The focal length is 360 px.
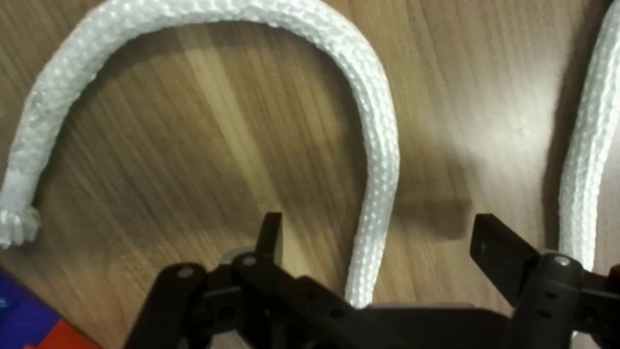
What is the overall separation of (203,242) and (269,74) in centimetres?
8.6

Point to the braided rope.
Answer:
(382, 140)

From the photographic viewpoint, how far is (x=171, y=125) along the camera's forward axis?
0.493 feet

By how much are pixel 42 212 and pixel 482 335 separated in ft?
0.608

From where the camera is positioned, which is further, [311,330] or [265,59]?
[265,59]

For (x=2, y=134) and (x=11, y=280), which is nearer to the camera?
(x=2, y=134)

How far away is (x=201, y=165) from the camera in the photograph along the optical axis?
0.514 ft

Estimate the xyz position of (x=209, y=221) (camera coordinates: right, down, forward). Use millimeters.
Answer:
(-48, 21, 167)

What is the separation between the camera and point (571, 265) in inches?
4.45

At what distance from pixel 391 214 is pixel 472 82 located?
0.066m

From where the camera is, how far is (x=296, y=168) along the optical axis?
0.158 metres

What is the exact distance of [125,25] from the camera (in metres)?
0.126

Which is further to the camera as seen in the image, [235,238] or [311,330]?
[235,238]

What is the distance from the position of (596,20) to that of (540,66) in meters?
0.024

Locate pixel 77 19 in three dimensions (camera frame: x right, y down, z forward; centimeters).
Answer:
(-8.9, -6.0, 13.5)

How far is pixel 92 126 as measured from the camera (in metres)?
0.150

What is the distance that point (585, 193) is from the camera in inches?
5.81

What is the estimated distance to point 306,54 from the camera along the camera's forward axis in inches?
5.50
